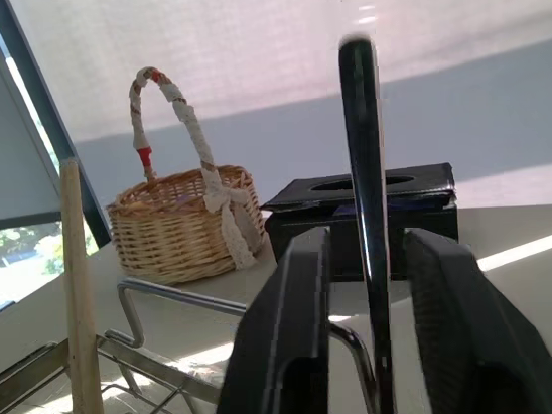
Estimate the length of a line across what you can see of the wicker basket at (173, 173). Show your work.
Physical span ≈ 27.4 cm
Edges: (147, 67), (200, 277)
Span in pixels = √((200 − 147)² + (277 − 67)²) = 217 px
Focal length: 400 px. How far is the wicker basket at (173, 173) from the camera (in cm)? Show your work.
Depth = focal length × physical span / span in pixels = 400 × 27.4 / 217 = 50.5 cm
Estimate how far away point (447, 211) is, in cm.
40.3
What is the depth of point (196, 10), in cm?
78.9
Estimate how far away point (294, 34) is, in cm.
75.9
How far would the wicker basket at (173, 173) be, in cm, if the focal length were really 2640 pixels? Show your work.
Depth = focal length × physical span / span in pixels = 2640 × 27.4 / 217 = 333.3 cm
